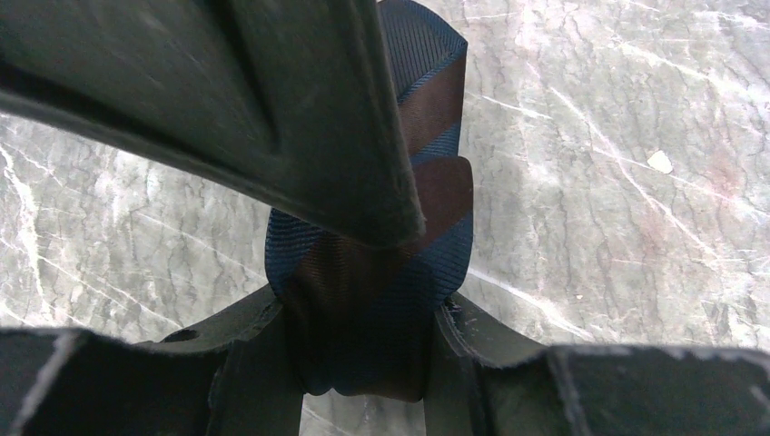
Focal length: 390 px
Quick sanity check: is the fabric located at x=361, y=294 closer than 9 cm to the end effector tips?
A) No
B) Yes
B) Yes
